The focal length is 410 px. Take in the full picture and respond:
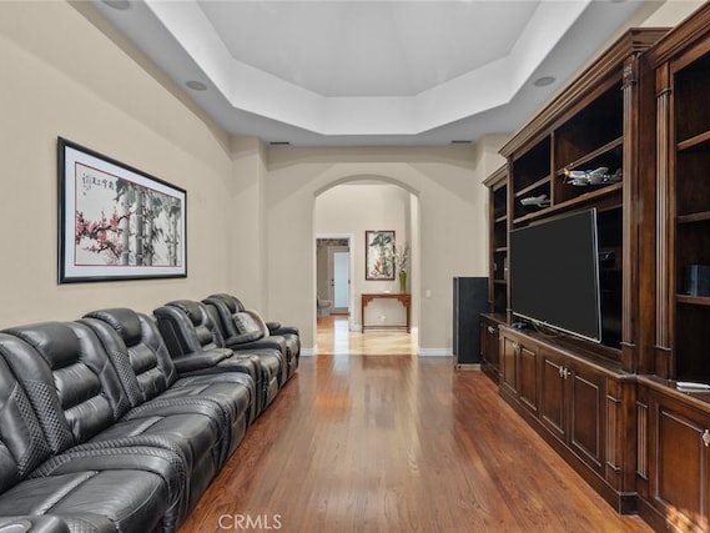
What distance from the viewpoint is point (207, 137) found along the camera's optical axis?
17.5ft

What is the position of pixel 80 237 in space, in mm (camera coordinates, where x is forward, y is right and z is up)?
(3045, -1995, 209)

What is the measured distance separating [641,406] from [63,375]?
320cm

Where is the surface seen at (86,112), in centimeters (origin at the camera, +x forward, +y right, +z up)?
(309, -198, 113)

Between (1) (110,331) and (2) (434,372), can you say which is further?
(2) (434,372)

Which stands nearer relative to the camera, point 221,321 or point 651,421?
point 651,421

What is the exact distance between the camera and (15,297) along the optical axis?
2.52 m

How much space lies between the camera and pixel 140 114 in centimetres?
379

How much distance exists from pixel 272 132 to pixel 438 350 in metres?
4.17

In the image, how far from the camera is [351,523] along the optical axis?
2.27m

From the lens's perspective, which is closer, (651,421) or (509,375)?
(651,421)

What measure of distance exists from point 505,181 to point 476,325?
6.55ft

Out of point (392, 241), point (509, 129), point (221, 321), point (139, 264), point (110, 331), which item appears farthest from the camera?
point (392, 241)

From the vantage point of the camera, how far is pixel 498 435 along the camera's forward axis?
3441 millimetres

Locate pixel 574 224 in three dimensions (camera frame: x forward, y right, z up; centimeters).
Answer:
(299, 162, 31)

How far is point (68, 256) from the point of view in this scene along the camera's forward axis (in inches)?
115

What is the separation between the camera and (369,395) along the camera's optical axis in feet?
15.0

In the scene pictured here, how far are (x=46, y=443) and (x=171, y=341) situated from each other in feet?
5.67

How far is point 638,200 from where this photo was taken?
2334 millimetres

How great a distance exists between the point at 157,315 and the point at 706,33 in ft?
14.0

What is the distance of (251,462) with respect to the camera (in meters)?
3.00

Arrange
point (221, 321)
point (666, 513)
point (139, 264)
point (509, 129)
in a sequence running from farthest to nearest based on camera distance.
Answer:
point (509, 129) → point (221, 321) → point (139, 264) → point (666, 513)

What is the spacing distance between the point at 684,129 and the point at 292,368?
437 centimetres
